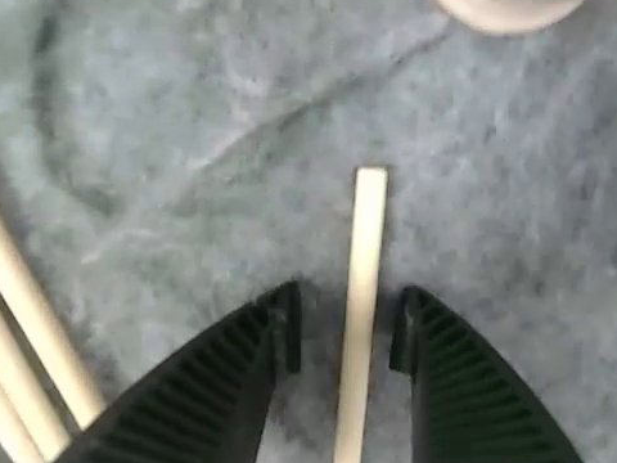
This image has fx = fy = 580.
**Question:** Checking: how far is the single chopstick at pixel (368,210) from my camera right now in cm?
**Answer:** 12.2

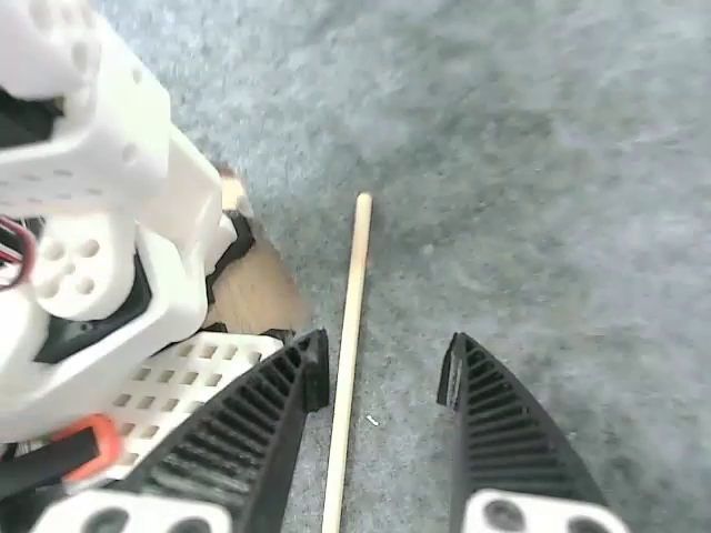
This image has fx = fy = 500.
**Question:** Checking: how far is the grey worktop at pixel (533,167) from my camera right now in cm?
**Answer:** 19.1

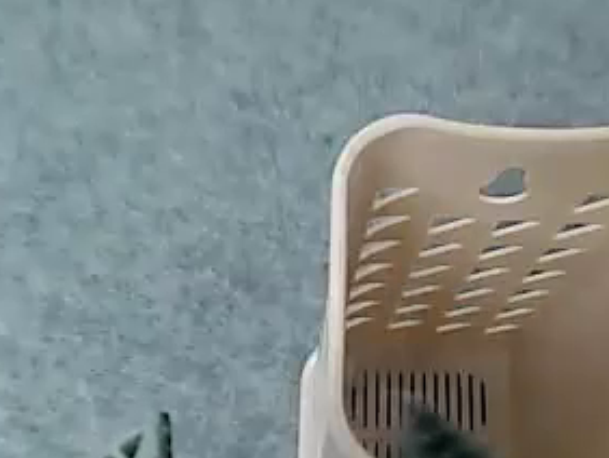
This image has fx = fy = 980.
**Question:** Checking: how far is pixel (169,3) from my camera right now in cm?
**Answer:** 42.3

